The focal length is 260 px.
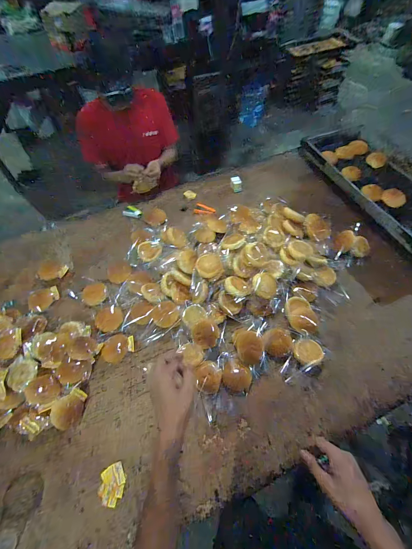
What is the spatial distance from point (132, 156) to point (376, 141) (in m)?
1.20

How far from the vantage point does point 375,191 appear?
128.2 centimetres

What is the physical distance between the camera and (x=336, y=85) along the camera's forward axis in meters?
1.27

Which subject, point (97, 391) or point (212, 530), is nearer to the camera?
point (212, 530)

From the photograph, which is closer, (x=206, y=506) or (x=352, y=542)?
(x=352, y=542)

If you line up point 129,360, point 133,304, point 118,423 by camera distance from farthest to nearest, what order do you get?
1. point 133,304
2. point 129,360
3. point 118,423

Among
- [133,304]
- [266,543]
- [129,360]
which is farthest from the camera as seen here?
[133,304]

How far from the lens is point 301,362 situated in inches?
32.59

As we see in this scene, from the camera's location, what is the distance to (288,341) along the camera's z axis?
85.1 centimetres

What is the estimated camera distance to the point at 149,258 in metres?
1.03

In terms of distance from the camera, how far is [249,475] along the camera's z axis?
0.70 meters

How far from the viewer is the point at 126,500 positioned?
0.68 metres

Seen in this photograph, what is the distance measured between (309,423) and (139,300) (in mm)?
683

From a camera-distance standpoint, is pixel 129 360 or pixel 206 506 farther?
pixel 129 360

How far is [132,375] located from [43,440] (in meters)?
0.28

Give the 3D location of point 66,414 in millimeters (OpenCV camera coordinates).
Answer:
(-407, 409, 753)

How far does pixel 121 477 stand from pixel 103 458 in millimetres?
84

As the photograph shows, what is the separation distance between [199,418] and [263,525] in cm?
28.2

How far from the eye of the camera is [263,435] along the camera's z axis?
0.75 m

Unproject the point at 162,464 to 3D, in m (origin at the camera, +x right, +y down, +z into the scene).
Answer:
(-0.120, 0.523, 0.714)

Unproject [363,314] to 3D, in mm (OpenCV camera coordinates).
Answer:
(583, 148, 956)

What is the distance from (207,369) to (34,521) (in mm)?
567

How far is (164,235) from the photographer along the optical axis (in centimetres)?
104.8
